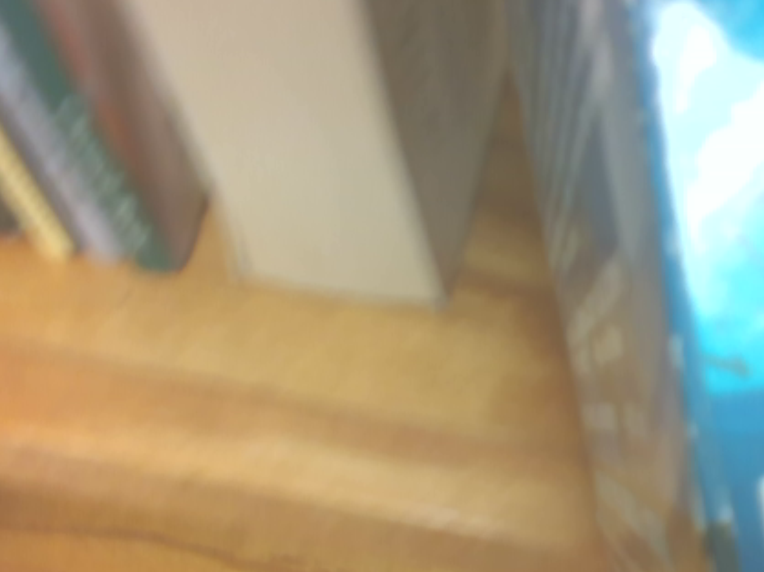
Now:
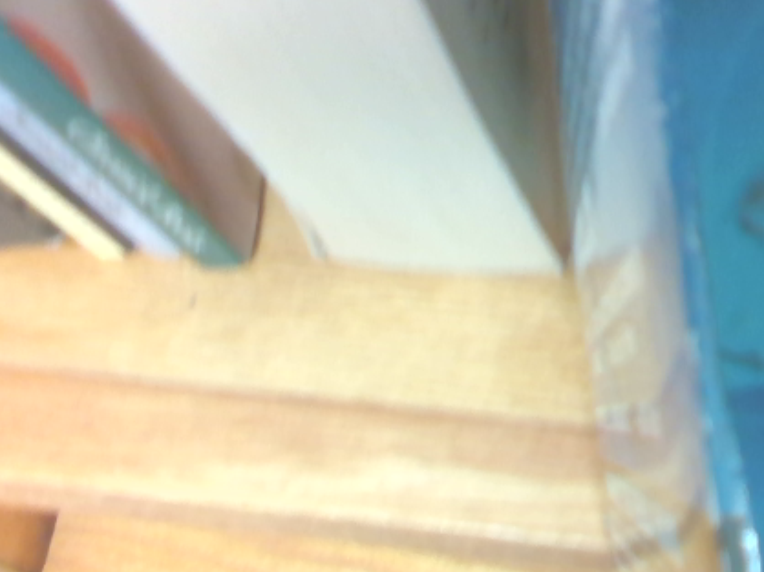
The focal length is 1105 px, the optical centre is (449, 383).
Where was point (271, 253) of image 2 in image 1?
[198, 268]
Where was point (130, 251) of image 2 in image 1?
[77, 251]
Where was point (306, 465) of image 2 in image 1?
[203, 431]
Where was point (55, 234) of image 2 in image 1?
[18, 226]
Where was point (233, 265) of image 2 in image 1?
[164, 273]
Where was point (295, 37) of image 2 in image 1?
[249, 51]
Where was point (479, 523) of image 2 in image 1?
[346, 490]
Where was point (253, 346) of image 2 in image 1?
[171, 337]
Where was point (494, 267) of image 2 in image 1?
[383, 297]
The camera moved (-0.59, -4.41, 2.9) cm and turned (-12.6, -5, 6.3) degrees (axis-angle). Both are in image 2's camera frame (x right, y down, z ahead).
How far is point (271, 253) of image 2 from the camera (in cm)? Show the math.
In image 1: (198, 268)
Lens distortion: small
With the camera's turn undone = (198, 268) rotated by (12.6, 5, -6.3) degrees = (264, 41)
Shift in y = 41 - 253 = -212 px
Pixels from centre = 41 - 383 = -342 px
Depth = (focal length × move down - pixels from centre × move ahead) / shift = (1105 × (-4.41) - (-342) × 2.9) / (-212) = (-4873.05 - (-991.8)) / (-212) = -3881.25 / (-212) = 18.3 cm
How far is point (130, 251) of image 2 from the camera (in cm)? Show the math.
In image 1: (77, 251)
Lens distortion: small
With the camera's turn undone = (77, 251) rotated by (12.6, 5, -6.3) degrees = (141, 39)
Shift in y = 39 - 251 = -212 px
Pixels from centre = 39 - 383 = -344 px
Depth = (focal length × move down - pixels from centre × move ahead) / shift = (1105 × (-4.41) - (-344) × 2.9) / (-212) = (-4873.05 - (-997.6)) / (-212) = -3875.45 / (-212) = 18.3 cm
